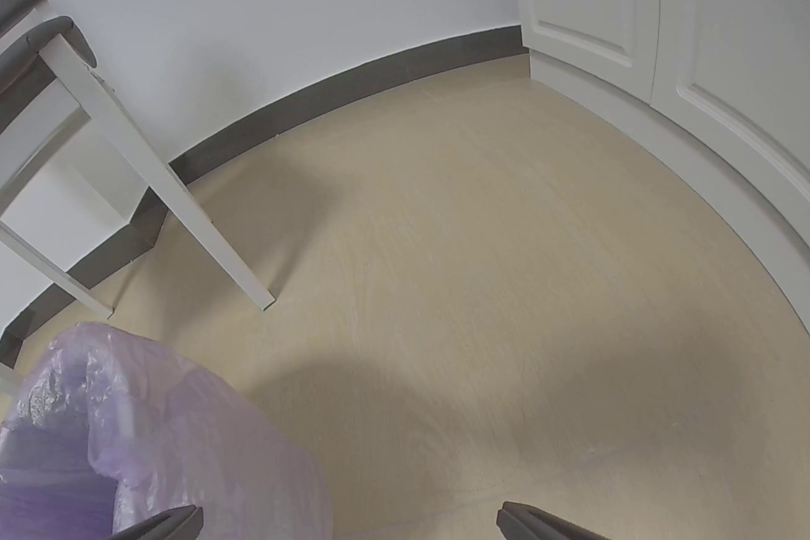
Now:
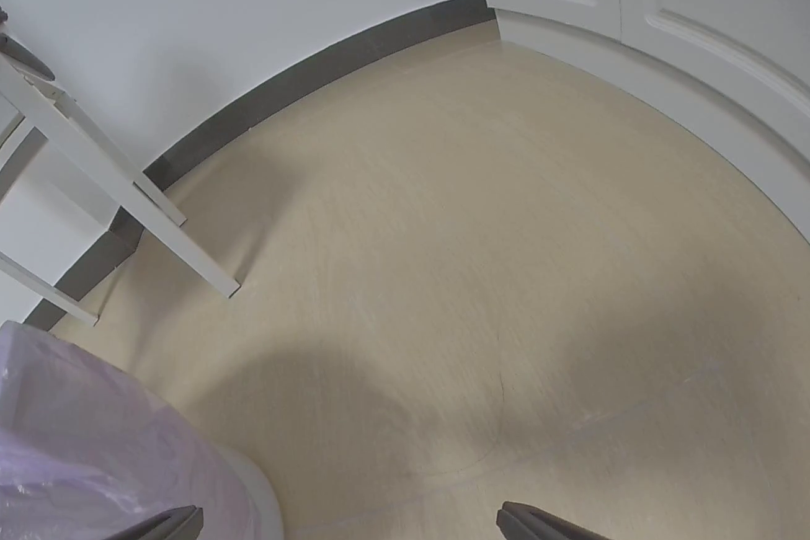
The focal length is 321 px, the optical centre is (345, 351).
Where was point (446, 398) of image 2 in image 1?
[475, 426]
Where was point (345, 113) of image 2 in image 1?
[378, 134]
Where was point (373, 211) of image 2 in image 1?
[410, 242]
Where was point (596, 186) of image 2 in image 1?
[613, 243]
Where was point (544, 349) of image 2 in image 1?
[560, 389]
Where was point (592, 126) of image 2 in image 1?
[613, 182]
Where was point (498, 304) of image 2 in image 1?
[523, 346]
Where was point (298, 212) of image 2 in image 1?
[333, 232]
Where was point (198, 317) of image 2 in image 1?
[230, 325]
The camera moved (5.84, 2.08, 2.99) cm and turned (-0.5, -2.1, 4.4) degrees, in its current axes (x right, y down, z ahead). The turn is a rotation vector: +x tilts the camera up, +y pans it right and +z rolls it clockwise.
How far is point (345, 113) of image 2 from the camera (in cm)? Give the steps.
Match in image 1: (378, 134)
Lens distortion: too large to triangulate
Depth: about 59.8 cm
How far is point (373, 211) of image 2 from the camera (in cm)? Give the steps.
Match in image 1: (410, 242)
Lens distortion: small
Corrected for the turn = (410, 242) rotated by (0.5, 2.1, -4.4) degrees = (414, 233)
Parallax in x = 414 - 373 = 41 px
Pixels from centre = 414 - 345 = 69 px
Depth = (focal length * move right - pixels from centre * move ahead) / parallax = (321 * 5.84 - 69 * 2.99) / 41 = (1874.64 - 206.31) / 41 = 1668.33 / 41 = 40.7 cm
